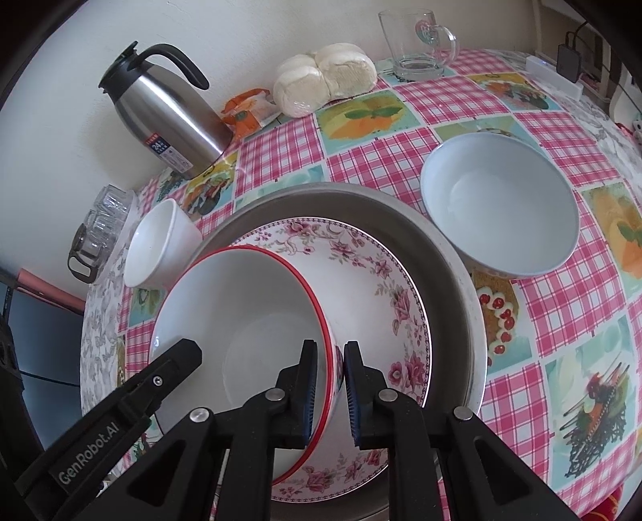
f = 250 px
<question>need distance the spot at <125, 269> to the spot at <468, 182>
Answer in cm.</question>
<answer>Approximately 37.6 centimetres.</answer>
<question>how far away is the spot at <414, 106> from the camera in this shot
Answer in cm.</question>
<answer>Approximately 23.0 centimetres.</answer>
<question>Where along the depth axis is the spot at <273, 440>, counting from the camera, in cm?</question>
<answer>Approximately 6.3 centimetres.</answer>
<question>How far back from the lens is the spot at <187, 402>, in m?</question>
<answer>Approximately 0.121 metres.</answer>
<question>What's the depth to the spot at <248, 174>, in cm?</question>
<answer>Approximately 28.9 centimetres.</answer>
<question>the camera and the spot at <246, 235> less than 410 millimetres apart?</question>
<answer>Yep.</answer>
